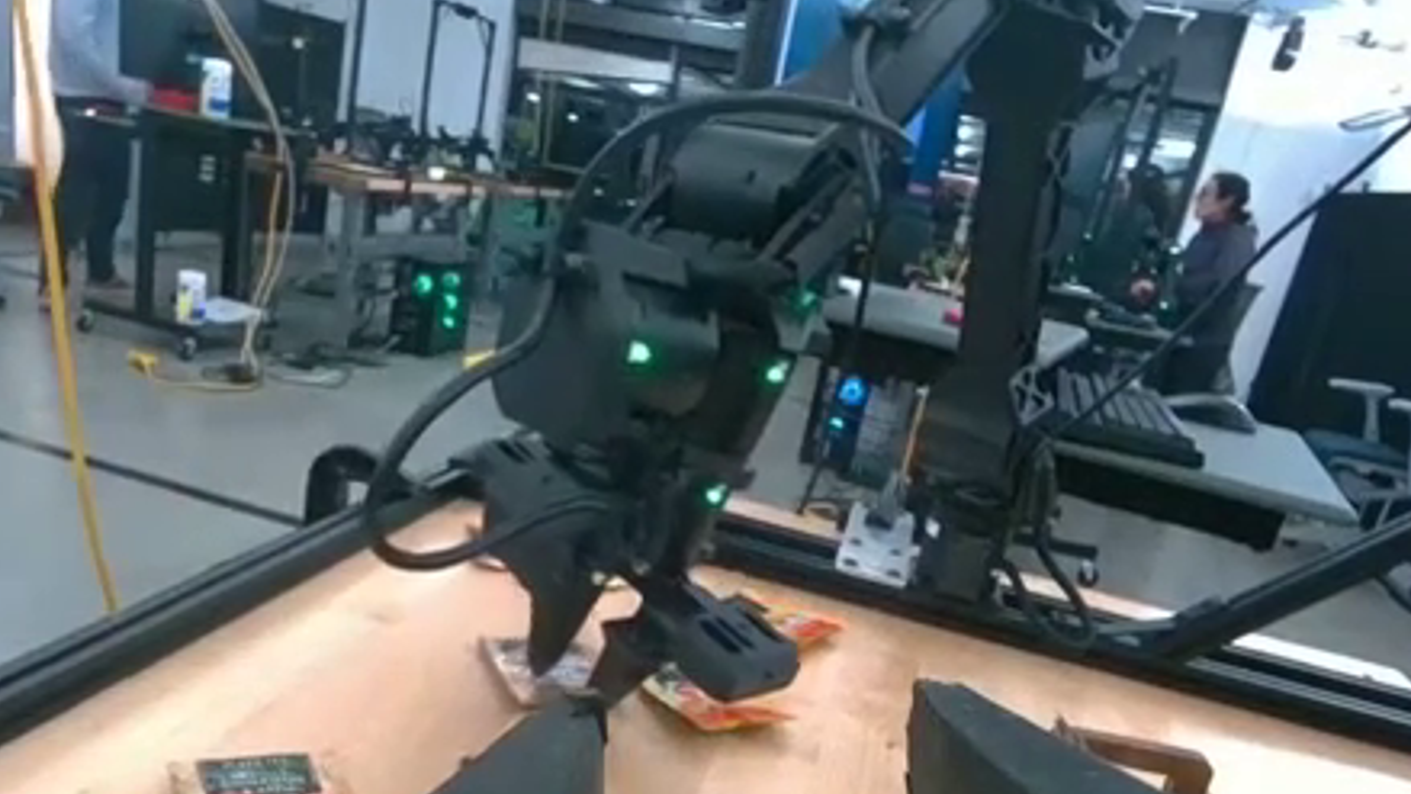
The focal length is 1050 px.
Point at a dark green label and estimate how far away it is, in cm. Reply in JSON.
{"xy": [274, 776], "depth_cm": 40.6}
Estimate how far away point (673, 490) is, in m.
0.44
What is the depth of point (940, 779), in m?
0.09
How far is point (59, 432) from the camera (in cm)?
318.6
